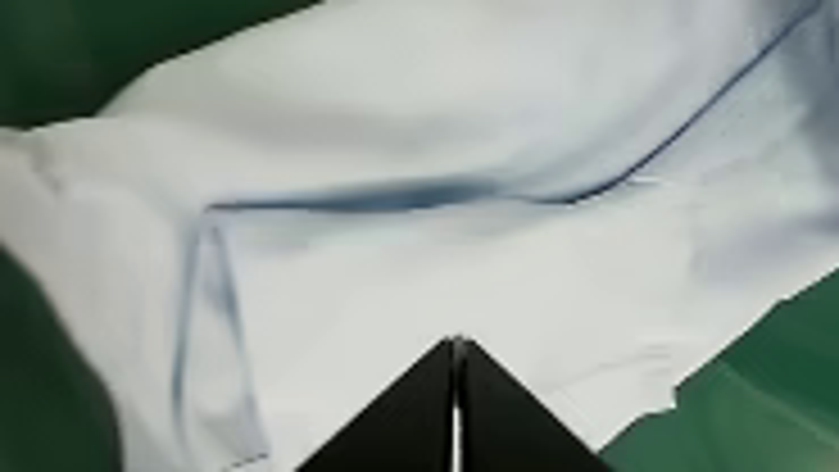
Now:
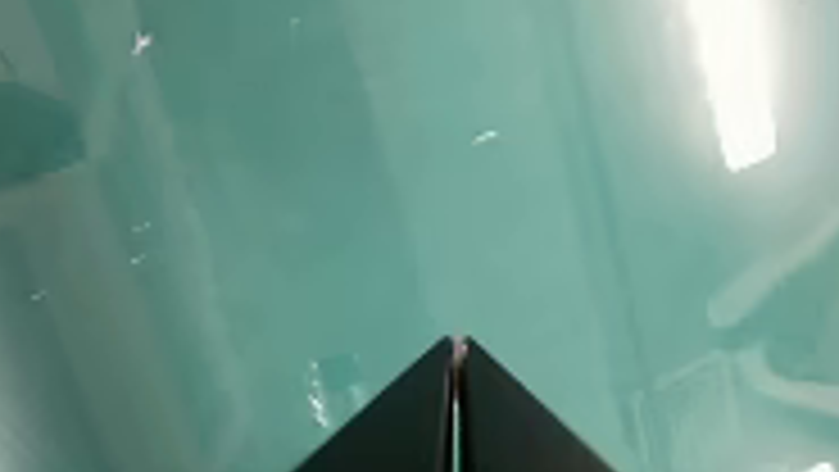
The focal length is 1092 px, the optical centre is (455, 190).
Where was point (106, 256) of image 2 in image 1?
out of view
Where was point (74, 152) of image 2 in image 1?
out of view
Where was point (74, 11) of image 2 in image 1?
out of view
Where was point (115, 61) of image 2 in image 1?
out of view
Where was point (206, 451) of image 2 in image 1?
out of view
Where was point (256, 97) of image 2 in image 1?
out of view
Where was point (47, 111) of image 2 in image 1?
out of view
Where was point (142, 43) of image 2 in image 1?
out of view
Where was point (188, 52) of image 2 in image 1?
out of view
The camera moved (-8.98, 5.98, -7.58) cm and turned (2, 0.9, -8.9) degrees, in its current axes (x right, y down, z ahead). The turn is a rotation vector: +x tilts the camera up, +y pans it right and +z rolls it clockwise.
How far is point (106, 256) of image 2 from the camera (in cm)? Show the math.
Same point in image 1: out of view, so can't triangulate
Depth by eye ≈ 37.9 cm
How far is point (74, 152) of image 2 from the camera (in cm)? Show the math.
Same point in image 1: out of view, so can't triangulate
Depth by eye ≈ 36.9 cm
